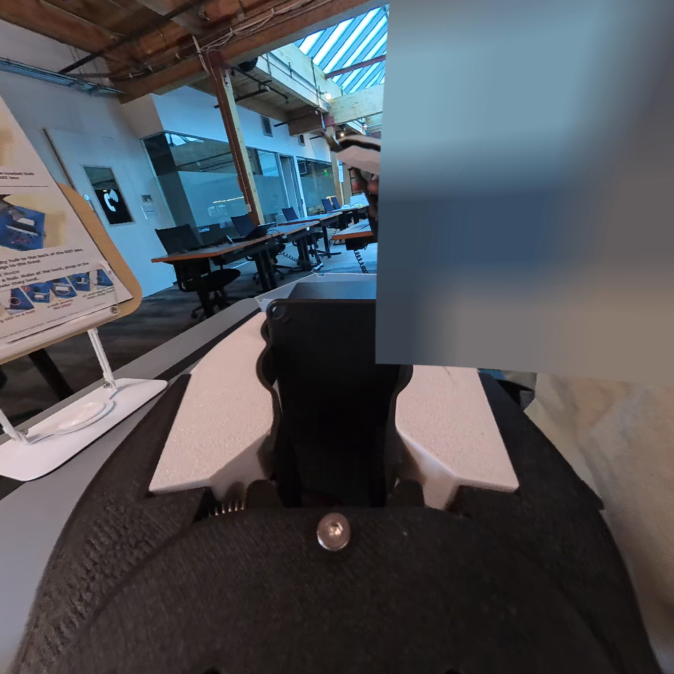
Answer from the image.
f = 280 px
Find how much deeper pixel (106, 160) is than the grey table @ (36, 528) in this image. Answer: 4.017 m.
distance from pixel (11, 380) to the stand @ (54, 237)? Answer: 3.241 m.
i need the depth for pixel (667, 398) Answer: 0.163 m.
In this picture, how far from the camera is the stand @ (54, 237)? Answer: 0.440 m.
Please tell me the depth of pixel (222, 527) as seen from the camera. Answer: 0.050 m.
